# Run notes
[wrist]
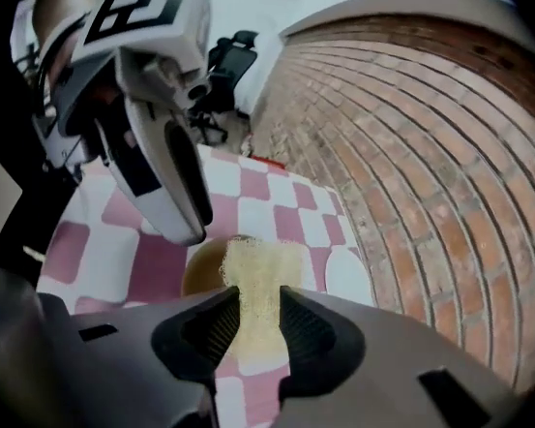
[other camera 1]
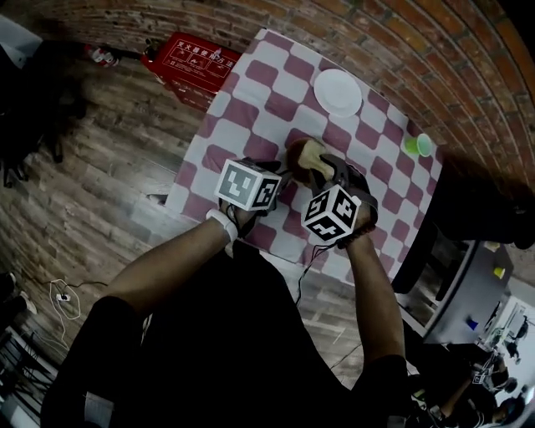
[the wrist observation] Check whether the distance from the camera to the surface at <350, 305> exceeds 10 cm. No.
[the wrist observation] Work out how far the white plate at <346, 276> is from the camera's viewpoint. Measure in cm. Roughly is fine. About 28 cm.
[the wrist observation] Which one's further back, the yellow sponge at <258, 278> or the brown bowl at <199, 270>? The brown bowl.
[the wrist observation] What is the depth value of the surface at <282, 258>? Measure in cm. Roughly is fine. About 12 cm.
